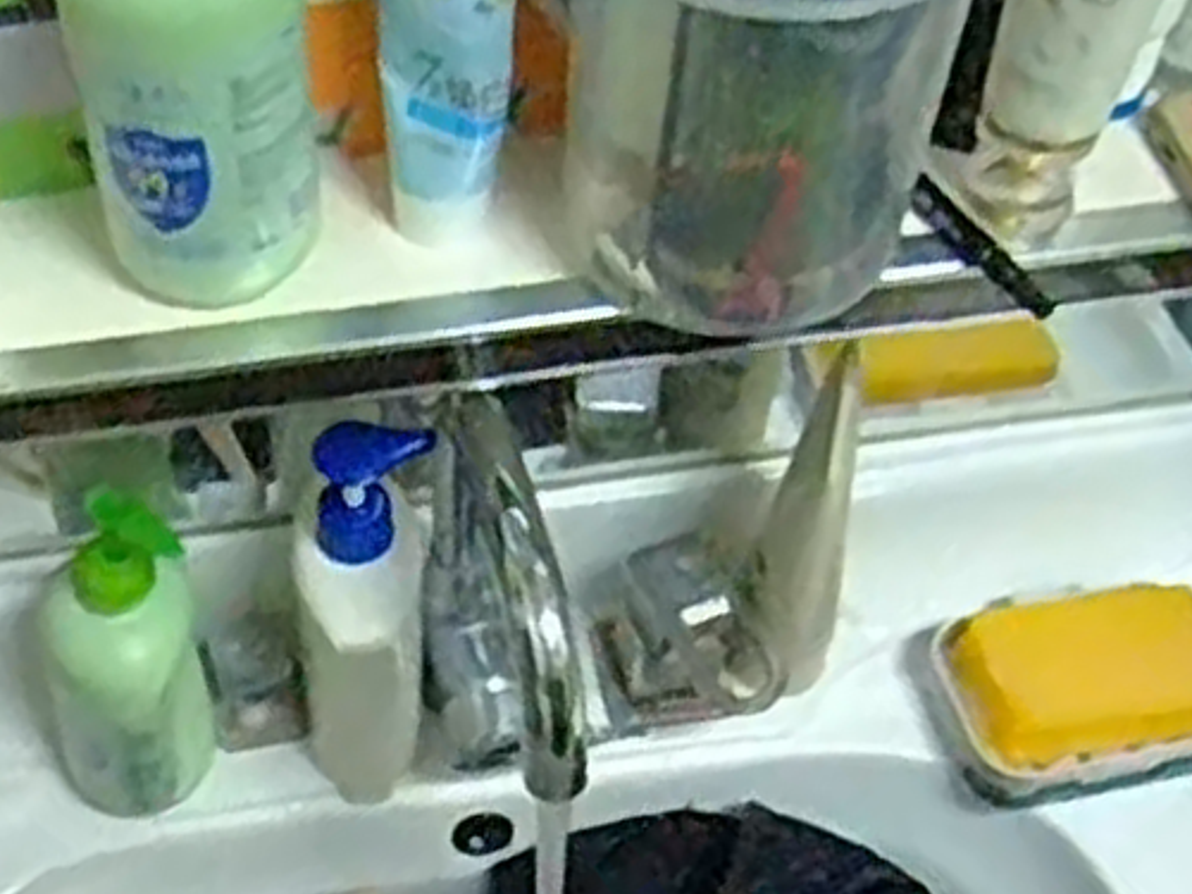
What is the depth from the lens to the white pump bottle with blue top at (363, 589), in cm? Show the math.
Edges: (365, 420), (348, 800)
Actual size across the view: about 15.8 cm
Size in the image = sqrt((365 - 348)^2 + (800 - 420)^2) = 380 px
Focal length: about 1650 px
Depth = focal length * actual size / size in the image = 1650 * 15.8 / 380 = 68.6 cm
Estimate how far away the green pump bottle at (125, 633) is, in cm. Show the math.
Edges: (92, 495), (154, 815)
Actual size across the view: about 13.4 cm
Size in the image = sqrt((154 - 92)^2 + (815 - 495)^2) = 326 px
Depth = focal length * actual size / size in the image = 1650 * 13.4 / 326 = 67.8 cm
